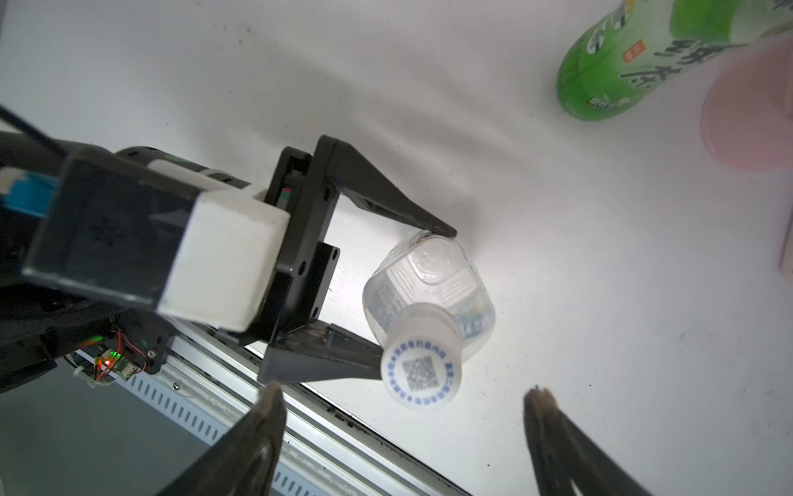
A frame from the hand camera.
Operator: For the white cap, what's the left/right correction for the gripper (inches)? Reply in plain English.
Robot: The side-to-side move that centers the gripper on the white cap is 0.3 inches to the right.
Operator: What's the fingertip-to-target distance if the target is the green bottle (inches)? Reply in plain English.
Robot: Straight-line range from the fingertips to the green bottle: 8.4 inches.
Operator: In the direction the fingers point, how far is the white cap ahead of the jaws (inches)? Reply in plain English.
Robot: The approach-axis offset between the TCP and the white cap is 0.4 inches.
